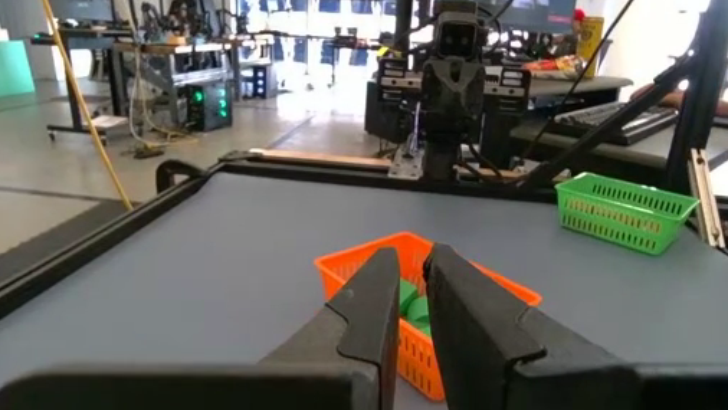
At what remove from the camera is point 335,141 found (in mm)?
4130

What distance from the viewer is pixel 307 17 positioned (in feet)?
15.553

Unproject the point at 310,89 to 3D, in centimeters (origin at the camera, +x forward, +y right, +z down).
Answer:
(505.4, -58.6, -125.4)

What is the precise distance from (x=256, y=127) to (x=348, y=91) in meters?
1.112

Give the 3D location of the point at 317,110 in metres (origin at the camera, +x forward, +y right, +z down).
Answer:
(5.134, -0.515, -1.050)

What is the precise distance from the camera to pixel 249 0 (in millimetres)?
4715

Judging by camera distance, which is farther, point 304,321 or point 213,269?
point 213,269

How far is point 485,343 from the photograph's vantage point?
2.60 inches

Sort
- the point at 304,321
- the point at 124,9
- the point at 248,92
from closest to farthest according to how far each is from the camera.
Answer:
the point at 304,321, the point at 124,9, the point at 248,92

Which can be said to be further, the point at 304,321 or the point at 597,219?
the point at 597,219

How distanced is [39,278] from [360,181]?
454 millimetres

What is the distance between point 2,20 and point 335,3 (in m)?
3.597

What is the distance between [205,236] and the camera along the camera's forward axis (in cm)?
56.1

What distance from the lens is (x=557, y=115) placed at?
0.949 metres

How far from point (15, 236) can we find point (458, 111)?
2.626m

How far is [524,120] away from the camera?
0.974m

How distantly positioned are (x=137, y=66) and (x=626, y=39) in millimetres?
4473

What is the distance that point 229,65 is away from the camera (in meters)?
4.933

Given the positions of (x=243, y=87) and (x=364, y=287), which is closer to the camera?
(x=364, y=287)

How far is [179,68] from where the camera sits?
15.120ft

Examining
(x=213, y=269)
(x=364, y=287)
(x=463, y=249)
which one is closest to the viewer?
(x=364, y=287)

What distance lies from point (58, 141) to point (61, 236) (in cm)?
208.3

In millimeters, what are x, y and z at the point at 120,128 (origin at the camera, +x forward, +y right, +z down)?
(4358, -2287, -717)
